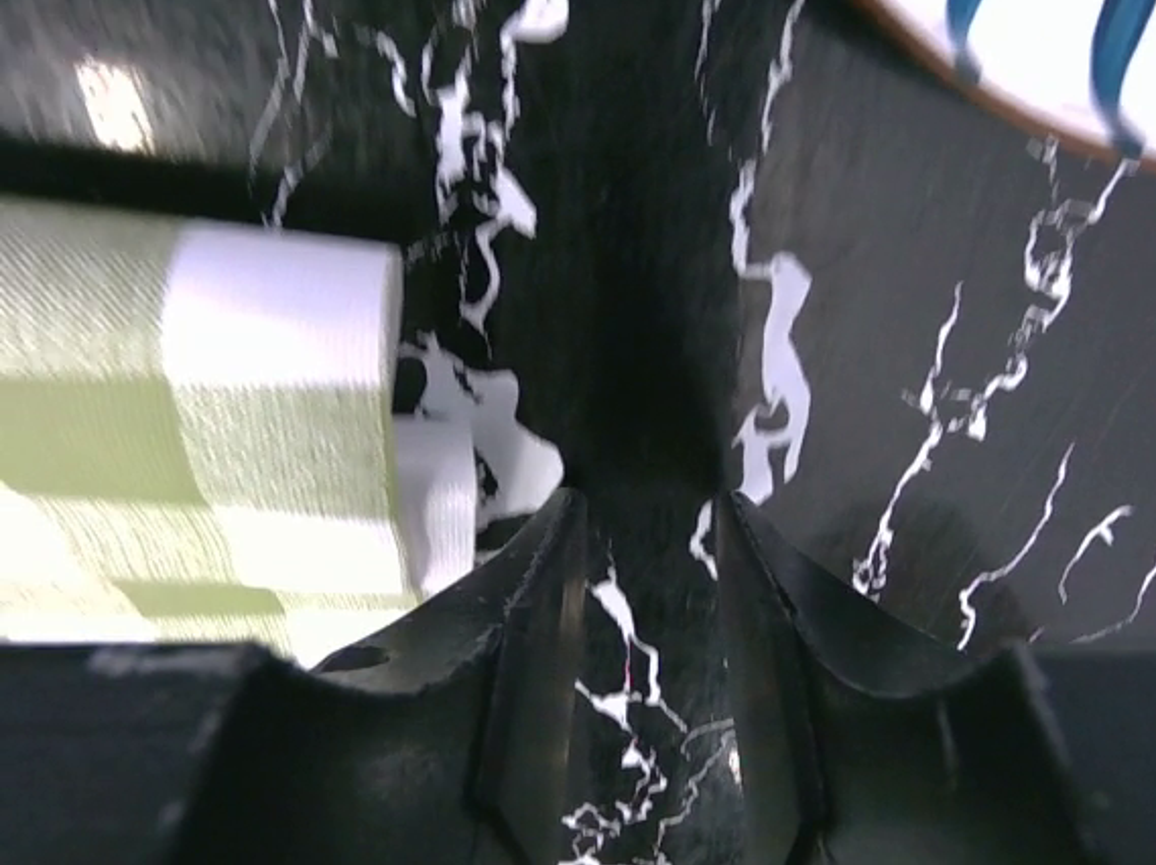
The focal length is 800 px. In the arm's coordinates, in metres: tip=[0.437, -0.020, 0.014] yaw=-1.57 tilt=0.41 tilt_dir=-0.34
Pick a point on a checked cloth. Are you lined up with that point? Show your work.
Checked cloth: at (200, 470)
Spot straight below the gripper: (645, 494)
Offset right in the picture ≈ -0.065 m
Offset up in the picture ≈ 0.029 m
Picture right, in the arm's axes = (cos(yaw), sin(yaw)) = (cos(-1.57), sin(-1.57)) = (0.001, -1.000)
Picture up, in the arm's axes = (-sin(yaw), cos(yaw)) = (1.000, 0.001)
Move = offset right × picture right + offset up × picture up = -0.065 × (0.001, -1.000) + 0.029 × (1.000, 0.001) = (0.029, 0.065) m
Target = tip + move = (0.437, -0.020) + (0.029, 0.065) = (0.466, 0.045) m
Distance to move = √(0.029² + 0.065²) = 0.071 m
Lined up (within 0.02 m)? 0.071 ≥ 0.02, so no
